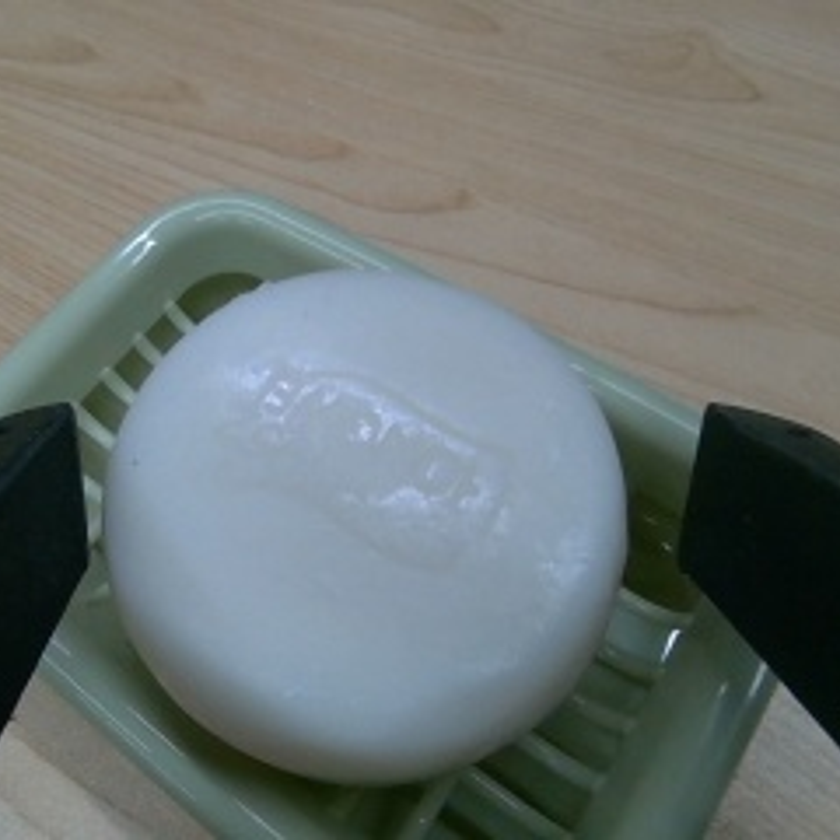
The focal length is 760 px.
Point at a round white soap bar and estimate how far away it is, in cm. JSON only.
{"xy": [365, 498], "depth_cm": 8.8}
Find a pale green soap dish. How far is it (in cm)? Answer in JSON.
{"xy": [617, 771], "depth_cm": 9.6}
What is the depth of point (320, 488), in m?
0.089
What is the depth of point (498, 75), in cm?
19.4
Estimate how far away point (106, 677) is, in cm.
10.2
